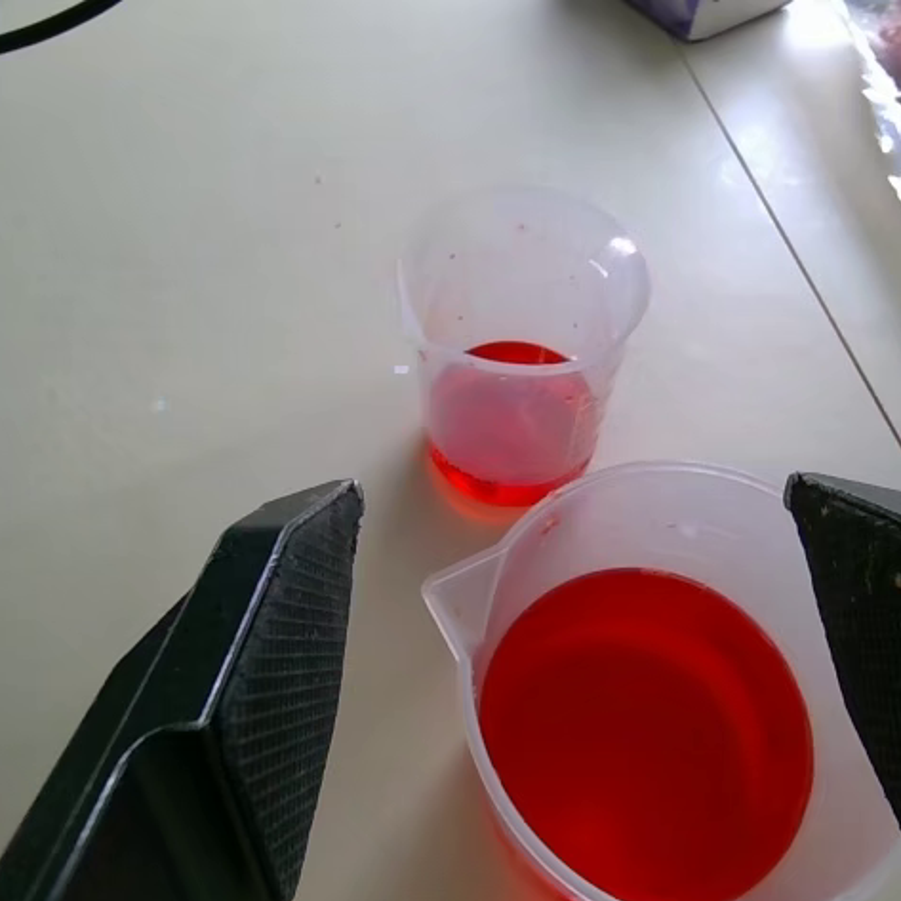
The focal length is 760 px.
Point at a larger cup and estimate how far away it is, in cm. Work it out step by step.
Location: (520, 280)
Opposite edges: (451, 481), (555, 193)
Apparent span = sqrt((555 - 451)^2 + (481 - 193)^2) = 306 px
Real span ≈ 10.7 cm
Distance from the camera = focal length * real span / apparent span = 760 * 10.7 / 306 = 26.6 cm
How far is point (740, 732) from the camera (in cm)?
20.7
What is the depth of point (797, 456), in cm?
31.0
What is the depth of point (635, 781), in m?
0.214
